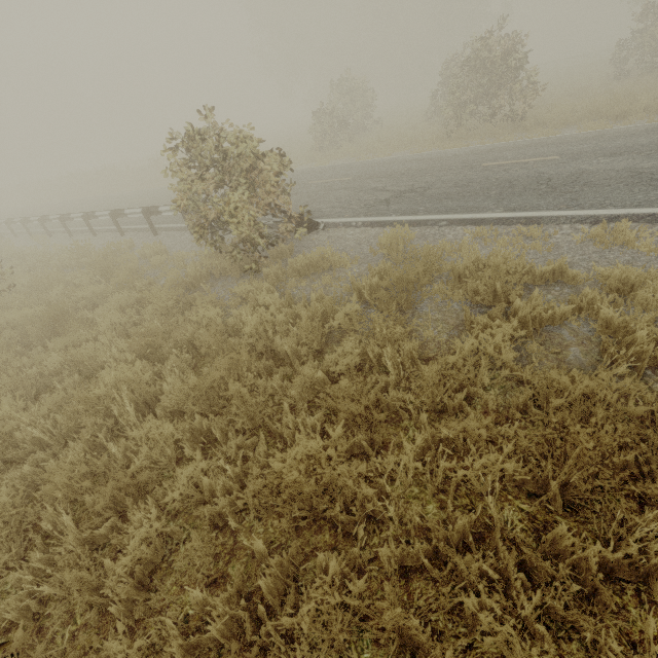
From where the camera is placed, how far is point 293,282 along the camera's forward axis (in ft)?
19.6

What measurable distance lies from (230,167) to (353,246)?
9.53 ft

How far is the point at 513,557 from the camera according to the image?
2.03 m

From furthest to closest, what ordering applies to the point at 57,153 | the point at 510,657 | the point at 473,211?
the point at 57,153 > the point at 473,211 > the point at 510,657

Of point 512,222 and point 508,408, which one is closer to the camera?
point 508,408

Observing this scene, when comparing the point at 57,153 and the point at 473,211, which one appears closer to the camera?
the point at 473,211

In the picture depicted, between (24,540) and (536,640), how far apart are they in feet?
14.3

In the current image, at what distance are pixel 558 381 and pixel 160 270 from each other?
333 inches

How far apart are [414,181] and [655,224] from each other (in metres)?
5.48

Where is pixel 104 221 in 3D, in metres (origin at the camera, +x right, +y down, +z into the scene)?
(-10.00, -4.78, 14.65)

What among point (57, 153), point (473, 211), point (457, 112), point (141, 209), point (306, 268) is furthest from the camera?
point (57, 153)

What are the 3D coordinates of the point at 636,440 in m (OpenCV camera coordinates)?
(2.16, 0.78, 2.30)

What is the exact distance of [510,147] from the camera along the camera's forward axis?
33.9ft

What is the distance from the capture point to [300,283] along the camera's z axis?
608cm

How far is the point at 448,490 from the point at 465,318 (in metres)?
2.04

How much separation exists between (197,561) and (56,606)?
120 cm

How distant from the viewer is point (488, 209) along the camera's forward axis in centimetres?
667

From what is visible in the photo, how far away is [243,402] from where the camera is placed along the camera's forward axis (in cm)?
360

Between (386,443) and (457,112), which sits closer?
(386,443)

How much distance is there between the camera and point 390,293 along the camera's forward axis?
477cm

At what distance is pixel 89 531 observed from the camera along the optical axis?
2.82 metres

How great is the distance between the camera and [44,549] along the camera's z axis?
9.57ft
